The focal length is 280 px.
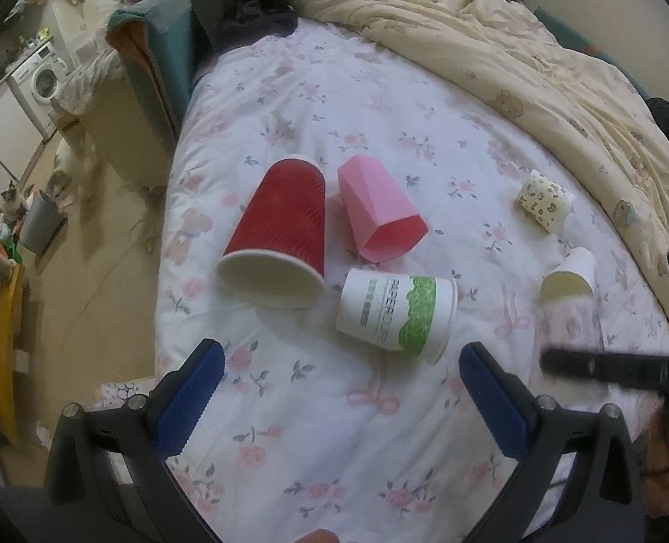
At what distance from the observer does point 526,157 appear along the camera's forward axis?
33.5cm

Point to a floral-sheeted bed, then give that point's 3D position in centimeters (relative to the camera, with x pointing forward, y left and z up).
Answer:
(321,109), at (35.0, 2.0, 23.1)

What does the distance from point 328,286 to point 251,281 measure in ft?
0.232

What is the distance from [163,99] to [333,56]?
32.5cm

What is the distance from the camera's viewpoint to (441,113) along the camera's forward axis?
37.5 centimetres

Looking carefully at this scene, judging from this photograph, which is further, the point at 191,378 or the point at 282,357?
the point at 282,357

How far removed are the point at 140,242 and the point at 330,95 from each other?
790mm

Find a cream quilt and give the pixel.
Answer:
(519, 55)

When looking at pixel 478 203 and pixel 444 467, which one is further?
pixel 478 203

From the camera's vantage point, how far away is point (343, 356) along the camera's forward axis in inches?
8.88

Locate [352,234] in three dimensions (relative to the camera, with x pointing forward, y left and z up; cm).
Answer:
(27.0, -1.7, 3.6)

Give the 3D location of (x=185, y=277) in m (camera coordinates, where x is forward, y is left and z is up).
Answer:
(0.228, 0.136, -0.006)

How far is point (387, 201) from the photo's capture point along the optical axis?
0.736 feet

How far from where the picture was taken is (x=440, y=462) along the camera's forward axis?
0.621 ft

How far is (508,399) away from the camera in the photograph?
0.223 feet

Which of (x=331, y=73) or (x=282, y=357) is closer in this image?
(x=282, y=357)

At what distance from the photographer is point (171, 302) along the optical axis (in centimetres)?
22.2

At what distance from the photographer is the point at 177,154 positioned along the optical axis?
306mm
